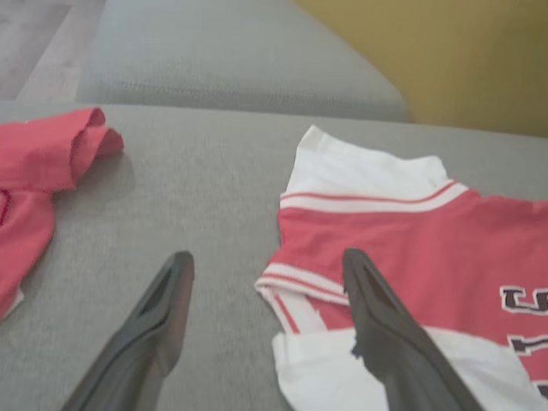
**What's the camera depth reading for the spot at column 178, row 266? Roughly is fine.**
About 10cm.

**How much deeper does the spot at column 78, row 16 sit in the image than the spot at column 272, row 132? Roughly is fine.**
Looks like 148cm.

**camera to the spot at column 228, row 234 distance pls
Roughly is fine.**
Roughly 24cm.

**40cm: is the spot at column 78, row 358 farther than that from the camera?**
No

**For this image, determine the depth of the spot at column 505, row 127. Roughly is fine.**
That's 68cm.

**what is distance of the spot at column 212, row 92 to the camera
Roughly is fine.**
About 57cm from the camera.

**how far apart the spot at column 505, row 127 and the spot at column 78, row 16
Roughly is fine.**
It's about 198cm.

